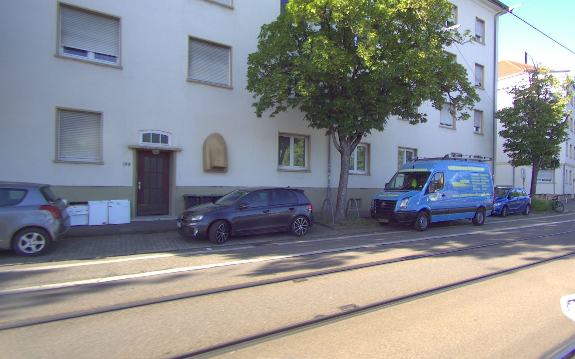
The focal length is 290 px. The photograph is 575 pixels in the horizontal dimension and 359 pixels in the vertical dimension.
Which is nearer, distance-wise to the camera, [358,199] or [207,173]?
[207,173]

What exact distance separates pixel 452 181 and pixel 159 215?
1125 cm

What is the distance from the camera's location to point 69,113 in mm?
9490

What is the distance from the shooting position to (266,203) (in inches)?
342

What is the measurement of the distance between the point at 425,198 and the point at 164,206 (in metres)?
9.72

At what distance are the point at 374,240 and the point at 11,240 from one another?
27.5ft

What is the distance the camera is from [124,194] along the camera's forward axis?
10134mm

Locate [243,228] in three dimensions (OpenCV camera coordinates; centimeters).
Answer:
(-127, 124, 815)

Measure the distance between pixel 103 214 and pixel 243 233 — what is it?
4.96m

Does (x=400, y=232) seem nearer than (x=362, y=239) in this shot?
No

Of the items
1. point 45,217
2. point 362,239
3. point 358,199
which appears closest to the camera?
point 45,217

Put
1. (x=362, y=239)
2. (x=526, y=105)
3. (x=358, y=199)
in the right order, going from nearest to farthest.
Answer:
(x=362, y=239) → (x=358, y=199) → (x=526, y=105)

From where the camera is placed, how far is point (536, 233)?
930cm

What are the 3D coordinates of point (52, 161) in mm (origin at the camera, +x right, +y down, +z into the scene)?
(-7334, -614, 9123)

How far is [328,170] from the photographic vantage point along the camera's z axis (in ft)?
47.8

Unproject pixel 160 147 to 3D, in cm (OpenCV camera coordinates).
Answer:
(-461, -117, 1056)

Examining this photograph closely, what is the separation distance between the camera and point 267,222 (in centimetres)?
857

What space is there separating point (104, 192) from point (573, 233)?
15372mm

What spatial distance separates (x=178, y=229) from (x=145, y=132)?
14.6 ft

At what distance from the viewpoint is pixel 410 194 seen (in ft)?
34.0

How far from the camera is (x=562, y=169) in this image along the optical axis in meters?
35.4

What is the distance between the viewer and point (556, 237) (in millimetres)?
8641
